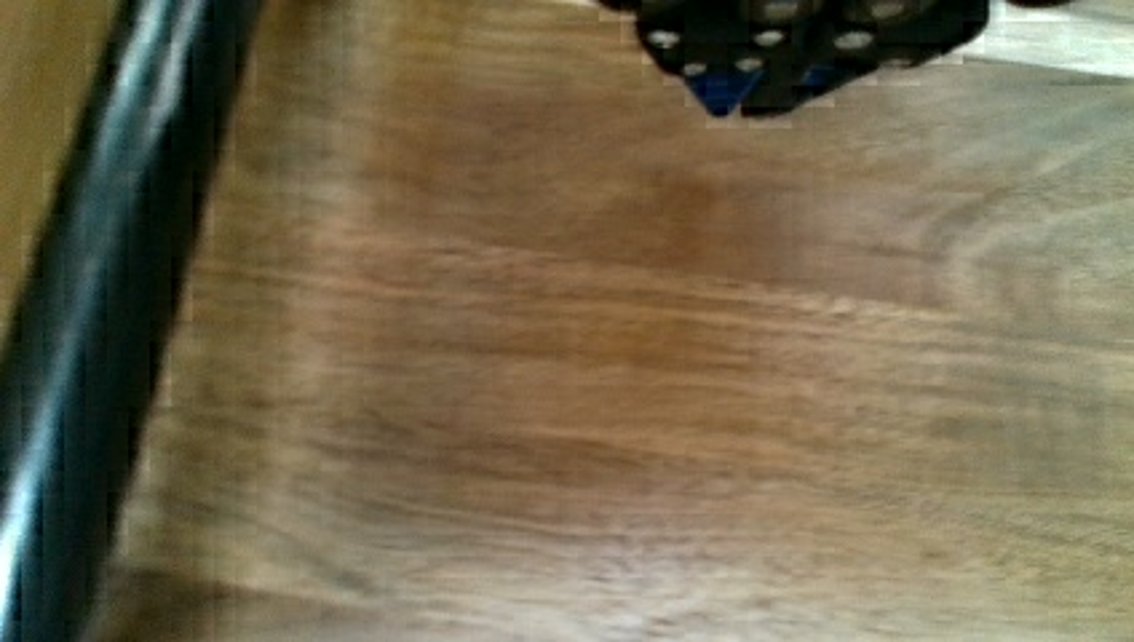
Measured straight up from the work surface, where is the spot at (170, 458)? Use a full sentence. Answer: Relative to the work surface, the height of the spot at (170, 458) is 0.0 in.
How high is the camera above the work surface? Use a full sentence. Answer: The lens's height over the work surface is 7.3 in.
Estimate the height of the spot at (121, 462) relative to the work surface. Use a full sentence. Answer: Measured up from the work surface, the spot at (121, 462) is at 2.5 in.
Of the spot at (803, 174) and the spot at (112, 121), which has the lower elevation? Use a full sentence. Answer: The one that's lower is the spot at (803, 174).
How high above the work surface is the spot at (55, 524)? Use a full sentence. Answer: The spot at (55, 524) is 2.7 in above the work surface.
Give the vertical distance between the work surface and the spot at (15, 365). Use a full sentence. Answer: Relative to the work surface, the height of the spot at (15, 365) is 2.8 in.
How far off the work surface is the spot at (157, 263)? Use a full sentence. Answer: Relative to the work surface, the height of the spot at (157, 263) is 2.6 in.
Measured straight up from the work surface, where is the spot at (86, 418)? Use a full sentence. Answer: The spot at (86, 418) is 2.7 in above the work surface.
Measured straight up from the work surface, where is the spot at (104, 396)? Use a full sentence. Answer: Relative to the work surface, the height of the spot at (104, 396) is 2.7 in.
